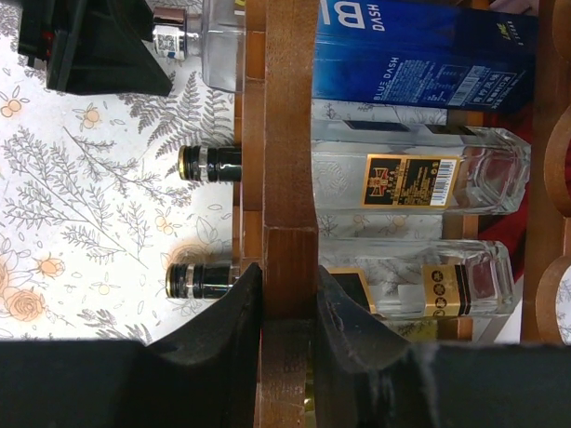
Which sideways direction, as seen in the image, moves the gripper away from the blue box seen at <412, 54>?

left

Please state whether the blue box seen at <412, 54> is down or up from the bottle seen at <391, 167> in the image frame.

up

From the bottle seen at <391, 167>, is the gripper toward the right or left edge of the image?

left

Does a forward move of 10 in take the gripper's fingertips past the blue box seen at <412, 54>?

yes

